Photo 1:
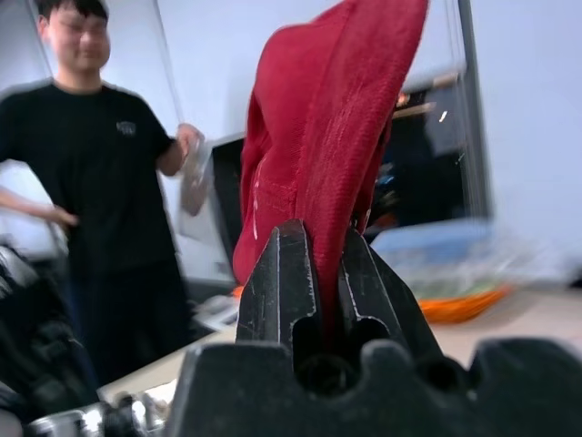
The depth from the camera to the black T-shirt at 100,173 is 101 cm.
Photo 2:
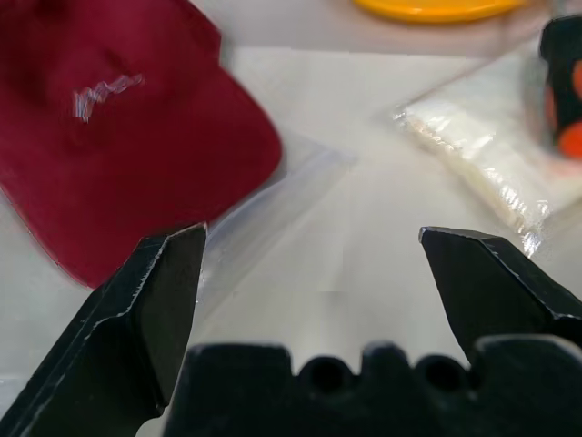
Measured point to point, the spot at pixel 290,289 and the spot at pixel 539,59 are 19 cm apart.
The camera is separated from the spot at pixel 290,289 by 17 cm.
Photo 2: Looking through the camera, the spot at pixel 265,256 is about 18 cm away.
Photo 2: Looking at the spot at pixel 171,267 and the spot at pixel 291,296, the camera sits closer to the spot at pixel 171,267.
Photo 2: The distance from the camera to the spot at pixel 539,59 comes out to 20 cm.
